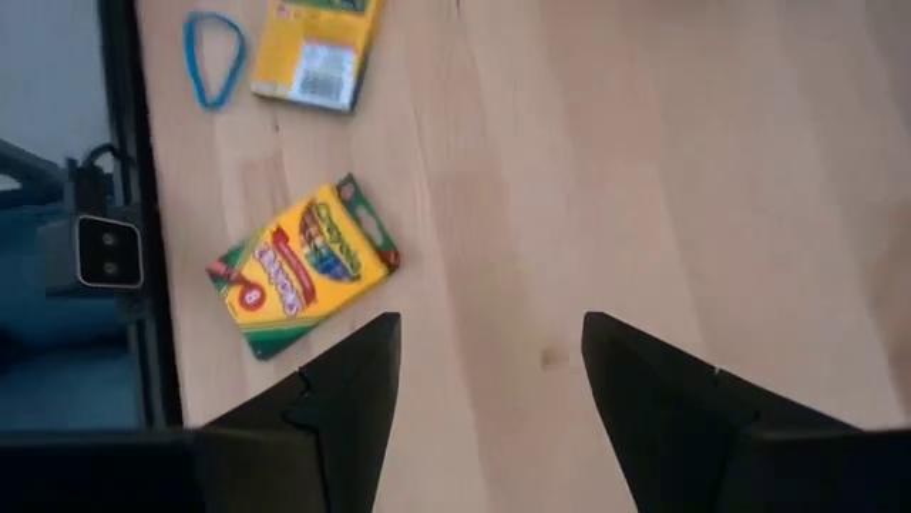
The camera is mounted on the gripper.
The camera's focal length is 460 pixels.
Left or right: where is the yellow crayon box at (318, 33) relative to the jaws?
left

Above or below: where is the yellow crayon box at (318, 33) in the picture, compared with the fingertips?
above

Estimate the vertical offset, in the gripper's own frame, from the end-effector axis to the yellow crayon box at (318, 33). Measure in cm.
8.5 up

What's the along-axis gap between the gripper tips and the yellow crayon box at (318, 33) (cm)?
24.1

